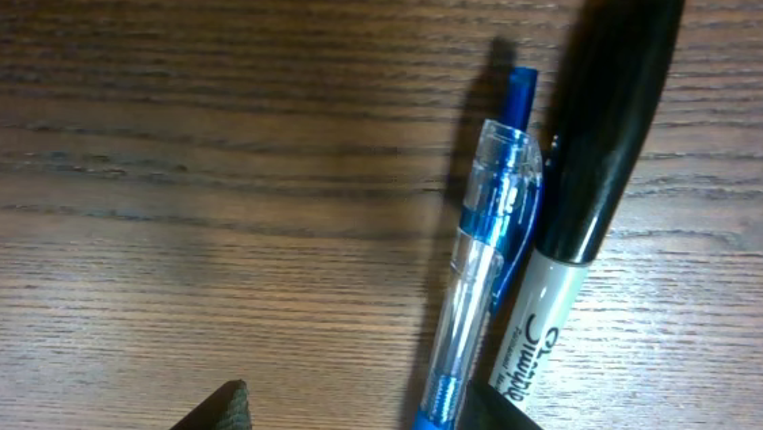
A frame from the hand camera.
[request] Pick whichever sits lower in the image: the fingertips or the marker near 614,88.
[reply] the fingertips
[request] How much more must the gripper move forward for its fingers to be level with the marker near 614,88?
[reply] 0.01 metres
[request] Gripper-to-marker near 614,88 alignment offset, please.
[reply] 0.05 metres right, then 0.06 metres up
